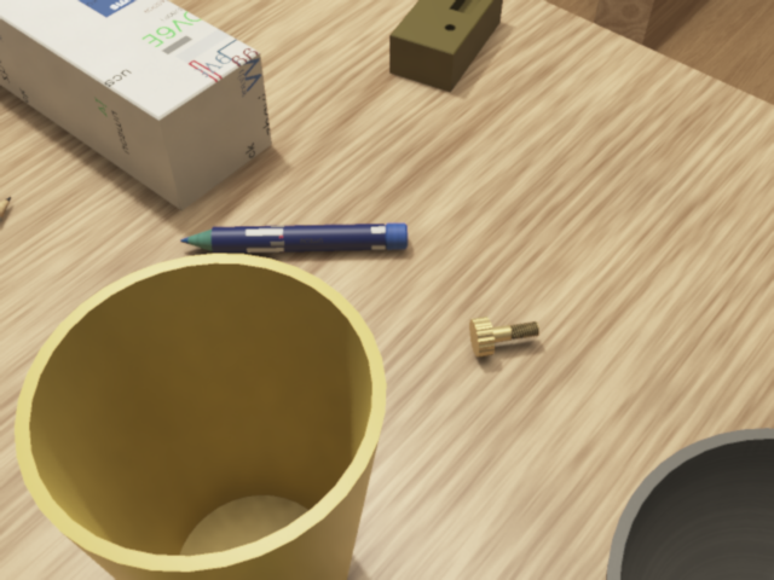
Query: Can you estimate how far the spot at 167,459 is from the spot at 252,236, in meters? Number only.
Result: 0.121
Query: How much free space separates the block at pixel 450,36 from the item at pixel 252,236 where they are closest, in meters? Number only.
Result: 0.095
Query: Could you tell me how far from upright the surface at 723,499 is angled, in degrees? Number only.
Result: 30
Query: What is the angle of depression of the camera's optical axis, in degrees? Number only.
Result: 52
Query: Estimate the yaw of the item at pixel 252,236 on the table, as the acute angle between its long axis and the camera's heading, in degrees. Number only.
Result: 88
